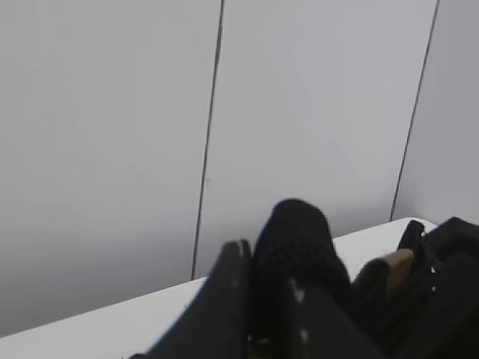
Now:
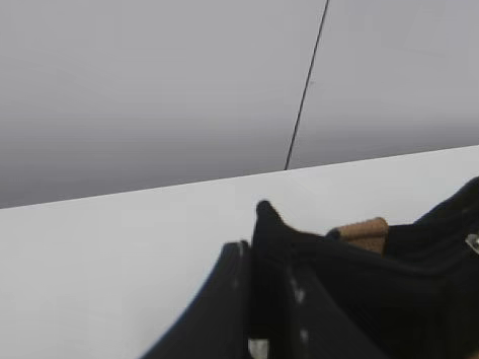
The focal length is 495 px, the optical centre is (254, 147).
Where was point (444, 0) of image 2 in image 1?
[320, 88]
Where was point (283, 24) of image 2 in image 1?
[168, 125]
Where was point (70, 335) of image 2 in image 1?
out of view
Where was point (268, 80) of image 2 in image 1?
[161, 183]
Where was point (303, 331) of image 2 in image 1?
on the gripper
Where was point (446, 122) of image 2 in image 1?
[346, 203]
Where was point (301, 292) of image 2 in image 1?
on the gripper
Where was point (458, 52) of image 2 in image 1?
[343, 134]
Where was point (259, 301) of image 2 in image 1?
on the gripper
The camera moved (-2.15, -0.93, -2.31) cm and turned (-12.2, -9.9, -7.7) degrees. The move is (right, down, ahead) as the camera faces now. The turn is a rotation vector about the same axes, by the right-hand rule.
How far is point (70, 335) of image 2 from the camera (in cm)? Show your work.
Same point in image 1: out of view, so can't triangulate
Depth by eye ≈ 34.6 cm
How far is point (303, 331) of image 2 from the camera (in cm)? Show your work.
Same point in image 1: it moves with the camera, so can't triangulate
Depth by eye ≈ 7.9 cm
